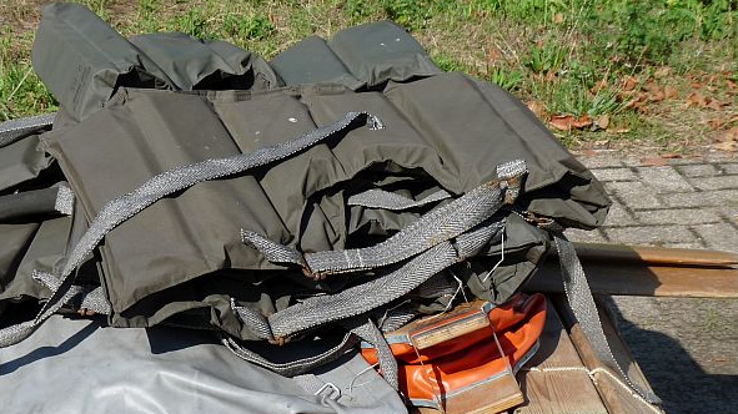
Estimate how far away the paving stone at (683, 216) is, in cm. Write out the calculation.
Edges: (636, 218), (719, 215)
True size ≈ 19.4 cm
Size in pixels = √((719 - 636)² + (218 - 215)²) = 83 px
Focal length ≈ 1820 px
Depth = focal length × true size / size in pixels = 1820 × 19.4 / 83 = 425.4 cm
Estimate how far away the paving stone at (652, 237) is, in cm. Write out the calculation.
Edges: (604, 233), (696, 236)
True size ≈ 20.8 cm
Size in pixels = √((696 - 604)² + (236 - 233)²) = 92 px
Depth = focal length × true size / size in pixels = 1820 × 20.8 / 92 = 411.5 cm
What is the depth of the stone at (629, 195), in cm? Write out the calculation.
Edges: (605, 186), (660, 207)
True size ≈ 14.3 cm
Size in pixels = √((660 - 605)² + (207 - 186)²) = 59 px
Depth = focal length × true size / size in pixels = 1820 × 14.3 / 59 = 441.1 cm
